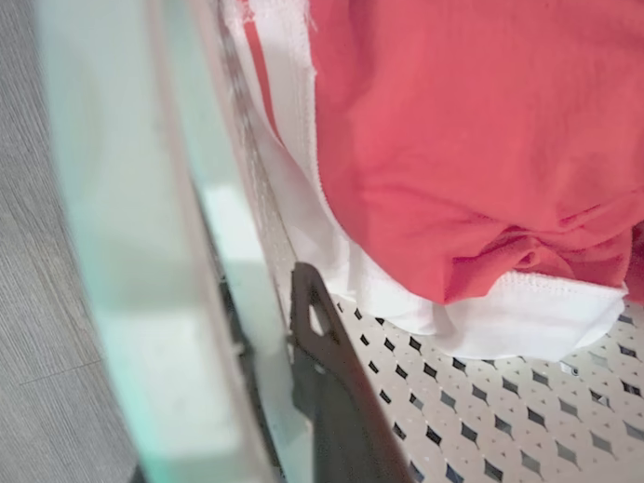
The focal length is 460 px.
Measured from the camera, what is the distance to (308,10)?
113mm

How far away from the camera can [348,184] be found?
5.01 inches

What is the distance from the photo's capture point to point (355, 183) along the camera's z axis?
0.424ft

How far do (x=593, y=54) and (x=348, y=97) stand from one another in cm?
7.0

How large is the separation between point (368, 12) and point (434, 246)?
76mm

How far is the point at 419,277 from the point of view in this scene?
0.529ft

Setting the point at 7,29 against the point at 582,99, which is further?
the point at 7,29

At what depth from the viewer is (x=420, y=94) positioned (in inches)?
4.89

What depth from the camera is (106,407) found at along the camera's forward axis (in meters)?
0.461

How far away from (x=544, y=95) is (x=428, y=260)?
0.061 metres

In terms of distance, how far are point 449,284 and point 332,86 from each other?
0.090 metres

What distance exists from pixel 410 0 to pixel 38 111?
1.232 feet

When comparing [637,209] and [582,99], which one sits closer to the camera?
[582,99]

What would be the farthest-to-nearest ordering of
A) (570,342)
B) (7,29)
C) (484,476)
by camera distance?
(7,29), (570,342), (484,476)

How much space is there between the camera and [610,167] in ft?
0.470

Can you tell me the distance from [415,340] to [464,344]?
20mm

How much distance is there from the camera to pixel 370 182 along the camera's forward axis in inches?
5.20

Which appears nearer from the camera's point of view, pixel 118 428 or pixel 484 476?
pixel 484 476

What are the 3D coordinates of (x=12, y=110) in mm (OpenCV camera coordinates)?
(-268, -114, 367)

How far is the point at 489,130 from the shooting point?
13.4 cm

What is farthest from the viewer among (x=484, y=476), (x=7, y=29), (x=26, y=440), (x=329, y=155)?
(x=26, y=440)

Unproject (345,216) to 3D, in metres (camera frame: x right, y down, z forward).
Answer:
(0.007, -0.007, 0.132)

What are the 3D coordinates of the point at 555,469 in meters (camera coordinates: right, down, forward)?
(0.080, 0.079, 0.165)
